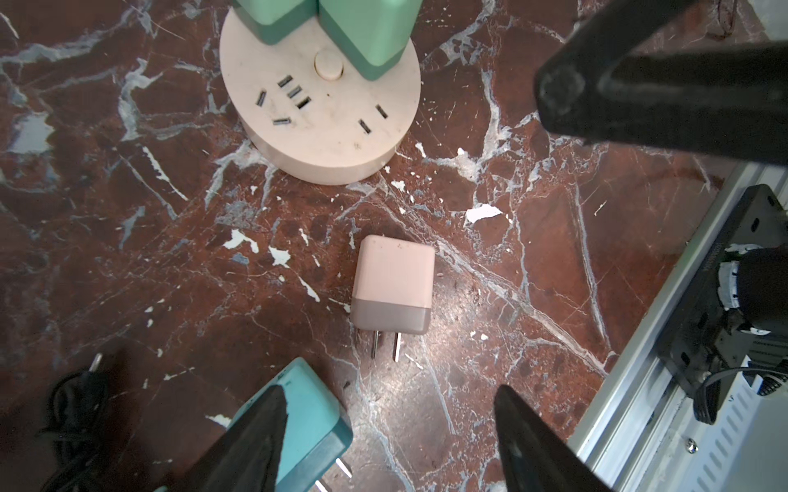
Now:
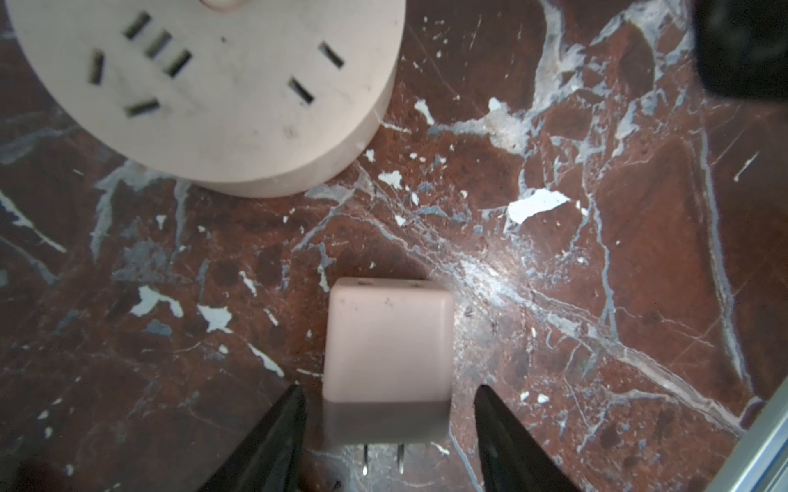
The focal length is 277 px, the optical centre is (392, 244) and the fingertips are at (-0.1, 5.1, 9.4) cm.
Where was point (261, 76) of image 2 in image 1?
[345, 115]
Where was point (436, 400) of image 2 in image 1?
[423, 307]
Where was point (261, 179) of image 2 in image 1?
[338, 168]
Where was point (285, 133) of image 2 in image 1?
[354, 146]
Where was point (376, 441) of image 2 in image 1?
[386, 328]
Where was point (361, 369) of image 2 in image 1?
[381, 282]
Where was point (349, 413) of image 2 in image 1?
[373, 307]
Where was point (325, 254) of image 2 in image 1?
[355, 225]
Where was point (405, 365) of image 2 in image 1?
[406, 284]
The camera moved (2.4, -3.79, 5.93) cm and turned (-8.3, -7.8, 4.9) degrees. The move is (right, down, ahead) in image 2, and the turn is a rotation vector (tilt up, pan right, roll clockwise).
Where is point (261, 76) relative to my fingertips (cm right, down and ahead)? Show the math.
In image 1: (345, 115)
Lens distortion: small
With the camera's turn undone = (345, 115) rotated by (8.3, 7.8, -4.9) degrees = (368, 68)
Disparity in x = 368 − 261 = 107 px
Pixels from centre = 368 − 392 = -24 px
Depth = (focal length × move right − pixels from centre × move ahead) / disparity = (277 × 2.4 − (-24) × 5.93) / 107 = (664.8 − (-142.32)) / 107 = 807.12 / 107 = 7.5 cm
Right of the camera ≈ -3.6 cm
Down from the camera ≈ -4.3 cm
From the fingertips = (right, down, depth) − fingertips = (-3.6, -4.3, 7.5) − (-0.1, 5.1, 9.4) = (-3.5, -9.4, -1.9) cm
Between the fingers? no
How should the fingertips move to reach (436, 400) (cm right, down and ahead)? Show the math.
In image 1: (423, 307)
Lens distortion: small
With the camera's turn undone = (423, 307) rotated by (8.3, 7.8, -4.9) degrees = (465, 262)
Disparity in y = 262 − 400 = -138 px
Pixels from centre = 262 − 244 = 18 px
Depth = (focal length × move down − pixels from centre × move ahead) / disparity = (277 × (-3.79) − 18 × 5.93) / (-138) = (-1049.83 − 106.74) / (-138) = -1156.57 / (-138) = 8.4 cm
Right of the camera ≈ 1.3 cm
Down from the camera ≈ 4.4 cm
From the fingertips = (right, down, depth) − fingertips = (1.3, 4.4, 8.4) − (-0.1, 5.1, 9.4) = (1.4, -0.7, -1.0) cm
Between the fingers? maybe
